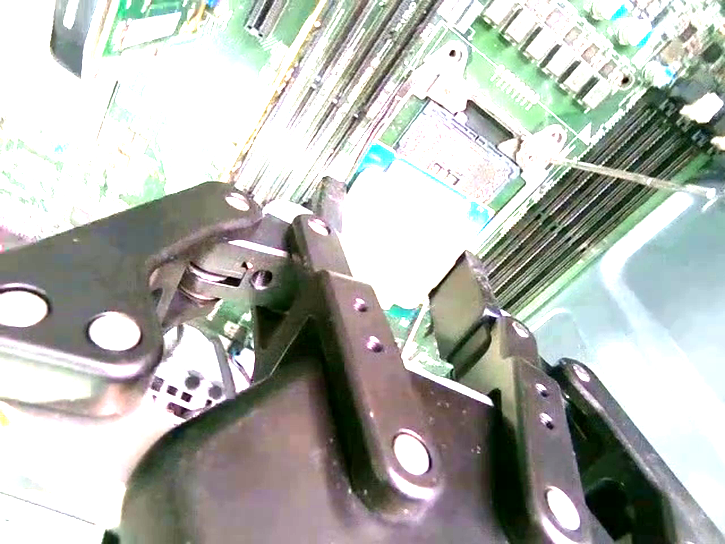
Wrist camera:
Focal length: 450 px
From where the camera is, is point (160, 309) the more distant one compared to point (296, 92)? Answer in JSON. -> {"value": false}
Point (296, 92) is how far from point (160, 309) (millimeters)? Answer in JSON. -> {"value_mm": 125}
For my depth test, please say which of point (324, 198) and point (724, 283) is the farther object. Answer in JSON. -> {"value": "point (724, 283)"}
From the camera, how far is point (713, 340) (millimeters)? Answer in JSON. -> {"value_mm": 161}
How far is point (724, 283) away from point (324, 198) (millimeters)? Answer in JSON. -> {"value_mm": 157}
